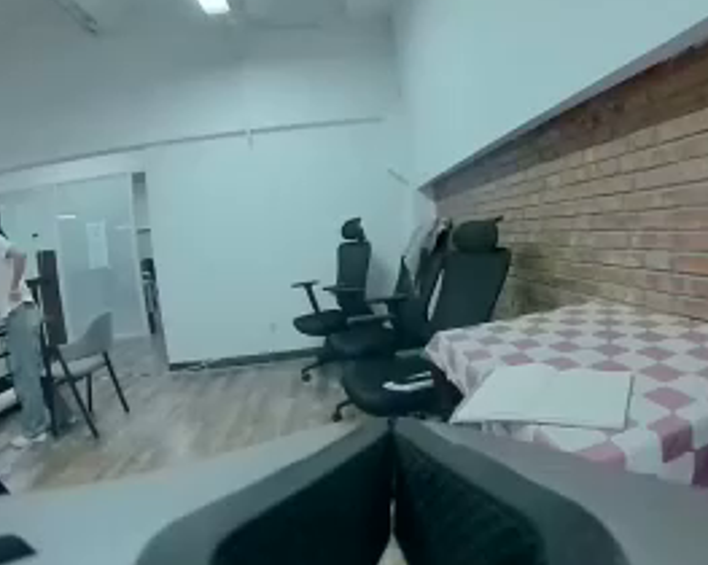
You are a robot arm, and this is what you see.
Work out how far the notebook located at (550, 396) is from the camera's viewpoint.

69.5 centimeters.

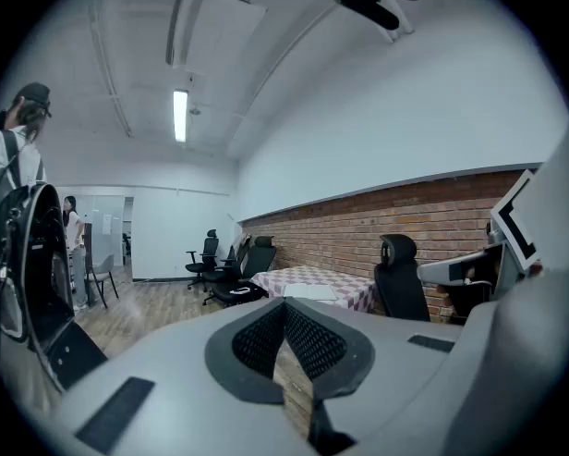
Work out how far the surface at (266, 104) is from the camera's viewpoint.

184.3 centimeters.

